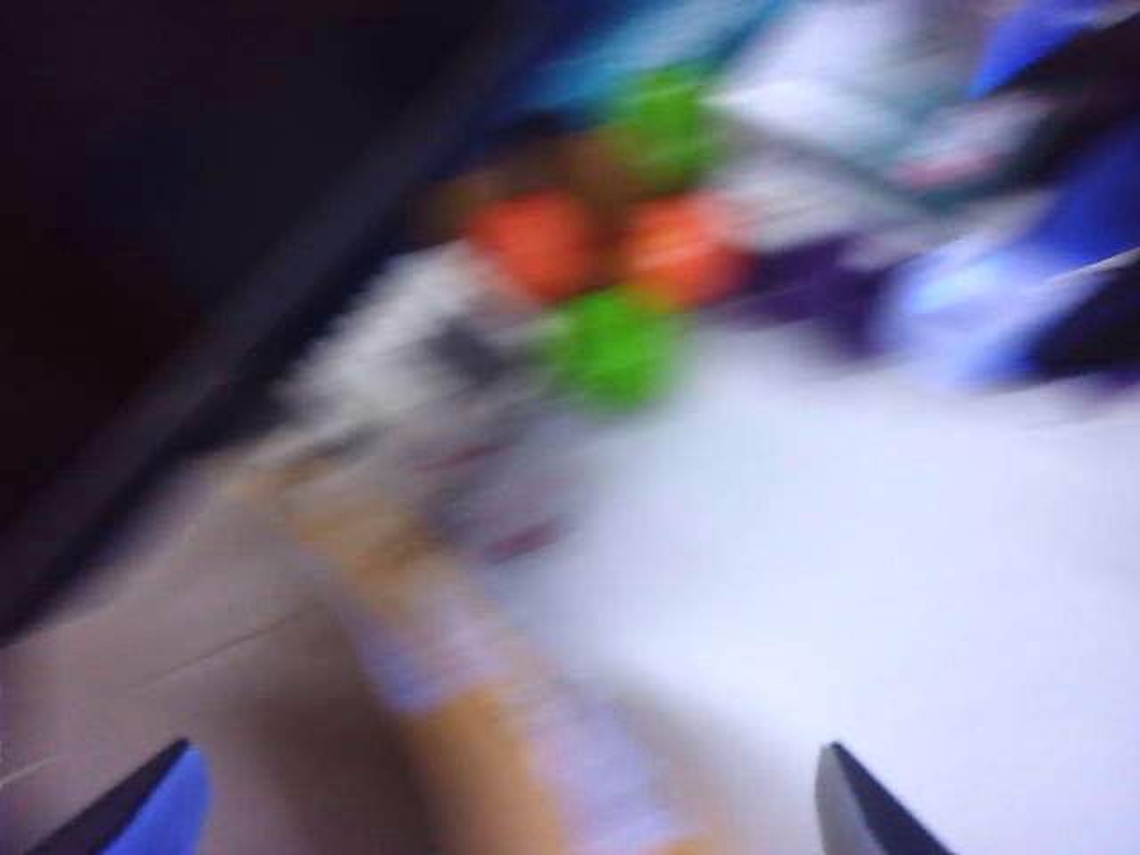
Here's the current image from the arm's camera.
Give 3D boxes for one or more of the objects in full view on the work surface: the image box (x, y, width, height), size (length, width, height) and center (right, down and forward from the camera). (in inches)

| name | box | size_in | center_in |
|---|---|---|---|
| green ball | [540, 289, 140, 121] | [3.3, 2.5, 2.9] | [1.0, -1.6, 20.3] |
| orange ball | [622, 194, 119, 116] | [2.7, 1.8, 3.1] | [2.9, -4.1, 20.6] |
| orange ball | [467, 191, 131, 112] | [2.9, 2.0, 4.2] | [-0.3, -3.8, 21.3] |

